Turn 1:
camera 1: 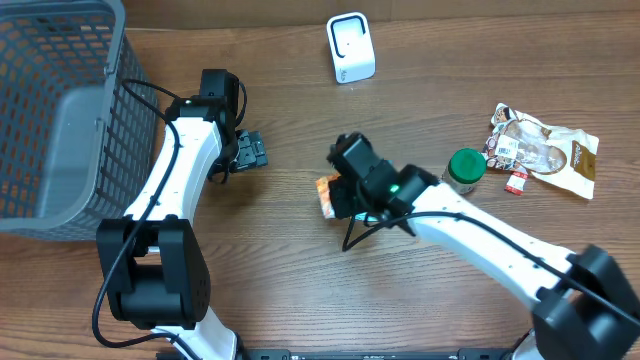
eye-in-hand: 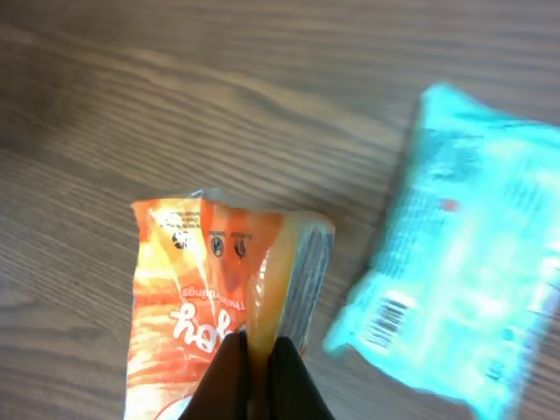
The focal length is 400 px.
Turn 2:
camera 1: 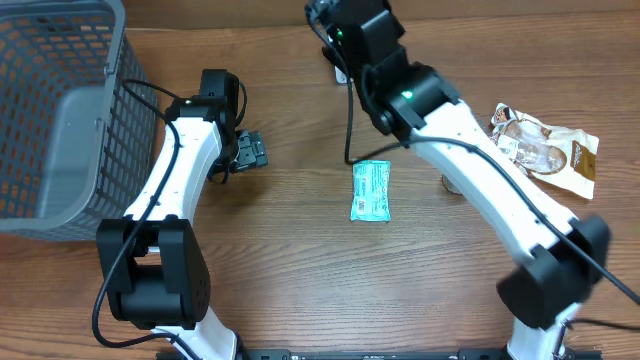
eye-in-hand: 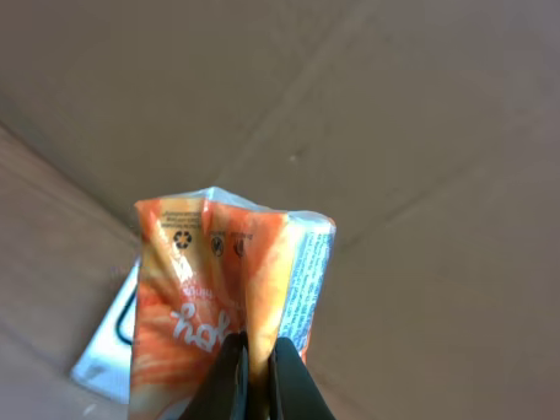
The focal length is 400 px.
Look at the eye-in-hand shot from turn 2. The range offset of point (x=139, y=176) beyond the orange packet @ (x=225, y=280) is 13 inches.
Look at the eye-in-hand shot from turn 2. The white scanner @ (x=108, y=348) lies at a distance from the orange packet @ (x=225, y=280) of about 11 inches.
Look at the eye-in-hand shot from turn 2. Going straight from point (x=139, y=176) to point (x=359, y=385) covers 15 inches.
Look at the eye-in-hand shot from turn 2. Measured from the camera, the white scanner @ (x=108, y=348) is 13 inches away.
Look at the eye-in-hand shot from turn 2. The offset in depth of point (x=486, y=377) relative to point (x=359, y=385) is -3 inches.
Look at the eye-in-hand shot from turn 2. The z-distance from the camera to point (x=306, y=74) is 12 inches.
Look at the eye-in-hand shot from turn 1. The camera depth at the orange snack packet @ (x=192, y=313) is 4 inches.
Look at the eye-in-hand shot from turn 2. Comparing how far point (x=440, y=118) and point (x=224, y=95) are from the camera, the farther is point (x=224, y=95).
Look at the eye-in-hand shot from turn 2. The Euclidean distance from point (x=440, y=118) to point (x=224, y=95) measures 7 inches.
